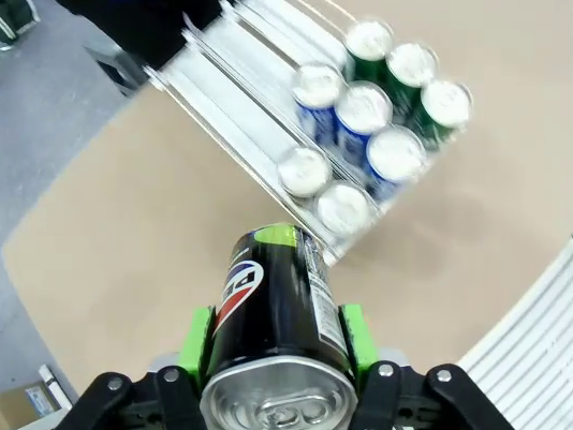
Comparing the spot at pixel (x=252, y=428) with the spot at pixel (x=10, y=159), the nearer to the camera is the spot at pixel (x=252, y=428).
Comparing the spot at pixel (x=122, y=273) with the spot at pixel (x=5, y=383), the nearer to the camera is the spot at pixel (x=122, y=273).
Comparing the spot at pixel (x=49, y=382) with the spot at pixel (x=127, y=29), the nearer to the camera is the spot at pixel (x=127, y=29).
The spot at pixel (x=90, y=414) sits 83mm from the camera.
